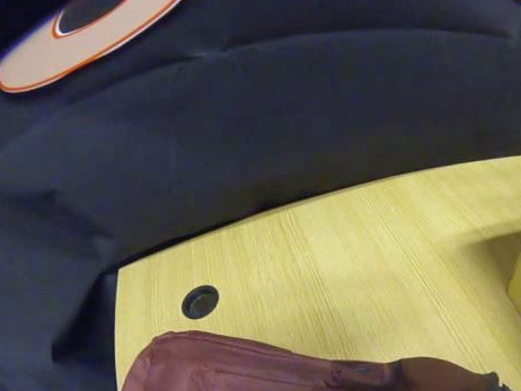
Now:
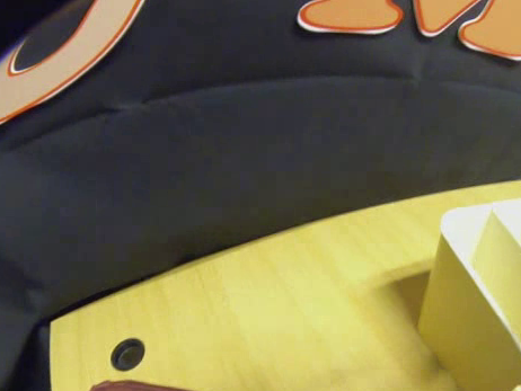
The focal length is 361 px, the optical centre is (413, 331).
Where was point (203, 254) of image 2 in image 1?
[283, 203]
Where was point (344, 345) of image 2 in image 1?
[432, 304]
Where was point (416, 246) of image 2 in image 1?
[508, 205]
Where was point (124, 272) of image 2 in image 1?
[197, 220]
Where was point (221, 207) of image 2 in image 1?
[306, 156]
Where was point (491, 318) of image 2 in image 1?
out of view
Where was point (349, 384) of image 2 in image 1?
[434, 344]
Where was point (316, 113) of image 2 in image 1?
[410, 64]
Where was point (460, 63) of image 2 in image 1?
out of view
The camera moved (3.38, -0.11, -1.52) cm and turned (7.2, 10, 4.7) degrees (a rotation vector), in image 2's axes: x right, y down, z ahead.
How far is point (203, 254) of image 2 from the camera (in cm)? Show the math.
Match in image 1: (283, 203)
Lens distortion: too large to triangulate
Depth by eye ~ 50.1 cm
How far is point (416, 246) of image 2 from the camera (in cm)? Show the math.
Match in image 1: (508, 205)
Lens distortion: too large to triangulate
Depth by eye ~ 61.2 cm
